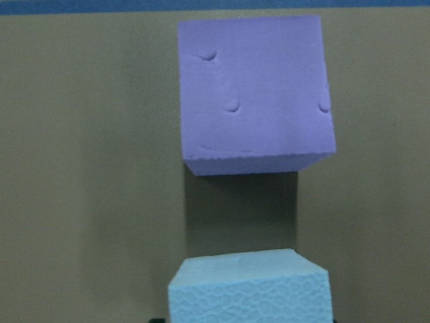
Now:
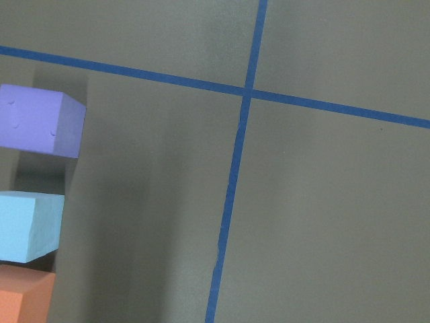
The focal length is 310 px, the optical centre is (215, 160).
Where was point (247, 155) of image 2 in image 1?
out of view
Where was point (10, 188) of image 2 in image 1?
[180, 253]
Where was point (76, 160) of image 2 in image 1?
[297, 173]
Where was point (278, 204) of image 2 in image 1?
out of view
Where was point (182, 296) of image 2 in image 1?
out of view
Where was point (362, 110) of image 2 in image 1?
out of view
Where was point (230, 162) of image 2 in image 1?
out of view
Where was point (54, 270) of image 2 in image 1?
out of view
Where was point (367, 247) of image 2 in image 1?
out of view
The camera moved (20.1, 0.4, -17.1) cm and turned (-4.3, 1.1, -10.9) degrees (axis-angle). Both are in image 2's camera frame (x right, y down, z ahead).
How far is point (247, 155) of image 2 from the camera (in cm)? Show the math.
In image 1: out of view, so can't triangulate
Depth by eye ≈ 36.1 cm
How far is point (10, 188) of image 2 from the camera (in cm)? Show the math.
In image 1: (180, 253)
Lens distortion: small
Corrected for the turn = (180, 253) rotated by (4.3, -1.1, 10.9) degrees = (160, 220)
Disparity in x = 160 − 10 = 150 px
Pixels from centre = 160 − 215 = -55 px
Depth = (focal length × move right − pixels from centre × move ahead) ÷ disparity = (310 × 20.1 − (-55) × (-17.1)) ÷ 150 = (6231 − 940.5) ÷ 150 = 5290.5 ÷ 150 = 35.3 cm
